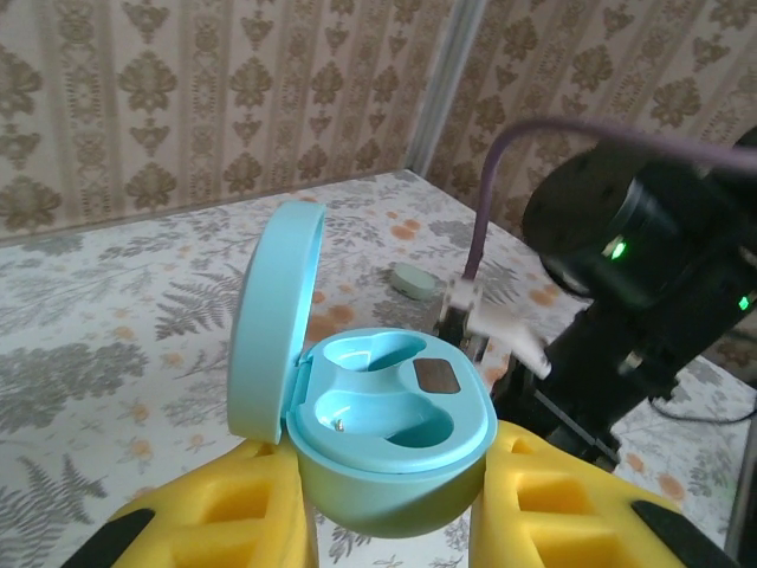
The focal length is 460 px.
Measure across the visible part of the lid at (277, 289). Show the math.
True size ~ 4.0 cm
Endpoints: (244, 437), (298, 201)
Apparent size = sqrt((298 - 244)**2 + (437 - 201)**2) = 242 px
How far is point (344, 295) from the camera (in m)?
0.583
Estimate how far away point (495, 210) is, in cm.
93.8
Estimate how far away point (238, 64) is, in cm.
60.9
